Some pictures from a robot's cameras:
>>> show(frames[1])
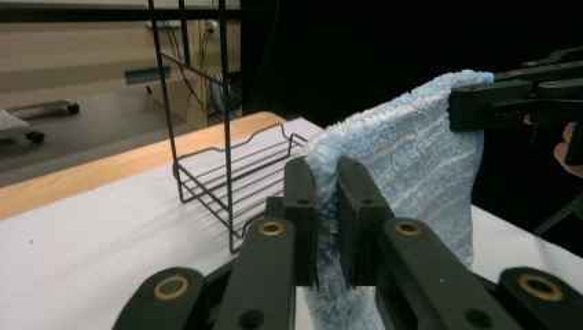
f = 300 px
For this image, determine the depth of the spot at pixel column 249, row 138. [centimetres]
~54.0 cm
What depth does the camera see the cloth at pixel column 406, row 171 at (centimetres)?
~14.2 cm
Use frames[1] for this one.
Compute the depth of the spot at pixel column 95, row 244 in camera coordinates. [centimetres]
~31.6 cm
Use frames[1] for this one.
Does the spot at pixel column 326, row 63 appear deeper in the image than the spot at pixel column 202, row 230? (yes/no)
yes
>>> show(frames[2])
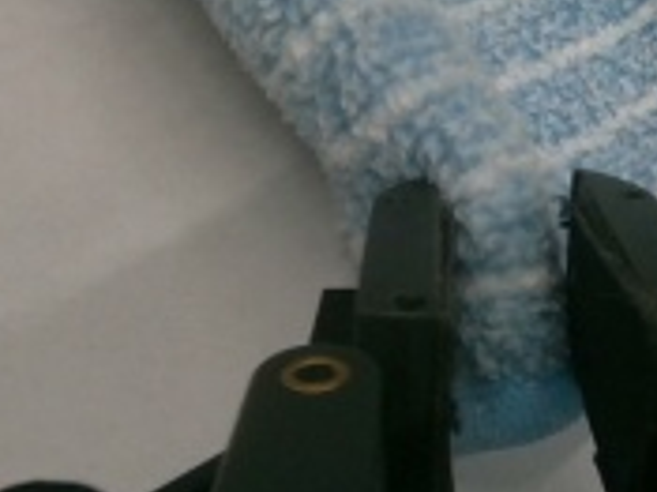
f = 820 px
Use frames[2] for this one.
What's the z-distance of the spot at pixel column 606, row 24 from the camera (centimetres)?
~12.1 cm
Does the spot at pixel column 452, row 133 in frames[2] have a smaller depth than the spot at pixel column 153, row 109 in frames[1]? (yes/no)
yes
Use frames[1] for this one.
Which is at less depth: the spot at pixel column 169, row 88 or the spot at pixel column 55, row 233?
the spot at pixel column 55, row 233
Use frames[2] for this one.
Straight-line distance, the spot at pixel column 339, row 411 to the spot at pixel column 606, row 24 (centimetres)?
~8.6 cm
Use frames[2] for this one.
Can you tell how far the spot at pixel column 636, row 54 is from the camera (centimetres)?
~12.0 cm
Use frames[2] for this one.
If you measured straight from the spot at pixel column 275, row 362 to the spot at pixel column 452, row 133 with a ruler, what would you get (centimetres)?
~3.5 cm
